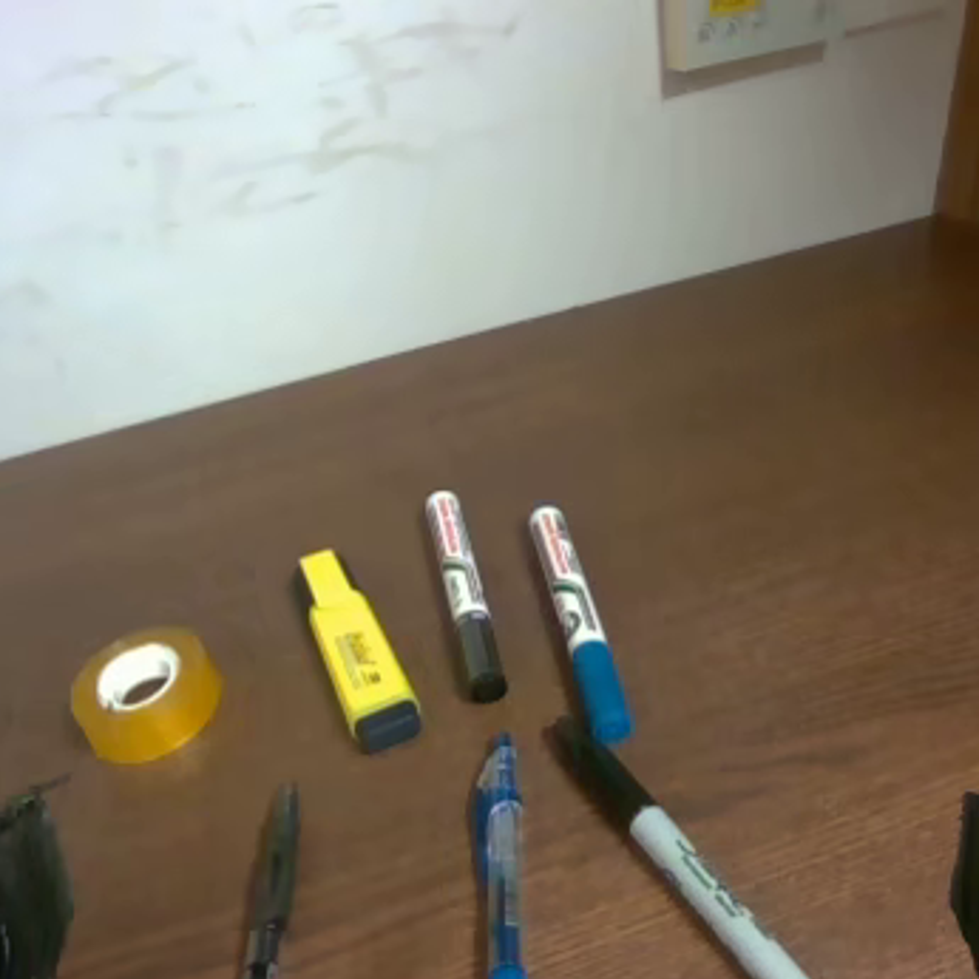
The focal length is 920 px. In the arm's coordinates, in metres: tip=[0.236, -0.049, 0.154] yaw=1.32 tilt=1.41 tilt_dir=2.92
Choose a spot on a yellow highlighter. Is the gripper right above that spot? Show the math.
Yellow highlighter: pixel (373, 690)
Where the gripper would land: below the image
Error right in the image ≈ -0.078 m
Error up in the image ≈ 0.182 m
Image right, in the arm's axes = (cos(yaw), sin(yaw)) = (cos(1.32), sin(1.32)) = (0.248, 0.969)
Image up, in the arm's axes = (-sin(yaw), cos(yaw)) = (-0.969, 0.248)
Move = error right · image right + error up · image up = -0.078 · (0.248, 0.969) + 0.182 · (-0.969, 0.248) = (-0.196, -0.030) m
Target = tip + move = (0.236, -0.049) + (-0.196, -0.030) = (0.040, -0.079) m
Length of the move = √((-0.196)² + (-0.030)²) = 0.198 m
Lined up (within 0.02 m)? 0.198 ≥ 0.02, so no
